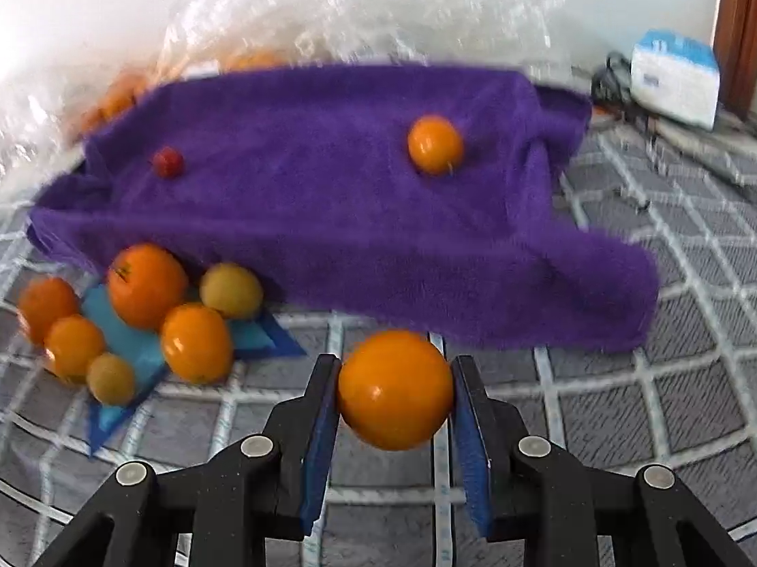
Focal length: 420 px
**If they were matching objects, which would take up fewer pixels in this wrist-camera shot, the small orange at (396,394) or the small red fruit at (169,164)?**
the small red fruit

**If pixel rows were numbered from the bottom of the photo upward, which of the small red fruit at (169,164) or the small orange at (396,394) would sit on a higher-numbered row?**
the small red fruit

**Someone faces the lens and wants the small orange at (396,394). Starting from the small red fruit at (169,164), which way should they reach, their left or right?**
left

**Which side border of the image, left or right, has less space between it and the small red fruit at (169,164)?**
left

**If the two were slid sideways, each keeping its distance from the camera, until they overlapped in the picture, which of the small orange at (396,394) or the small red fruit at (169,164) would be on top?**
the small orange

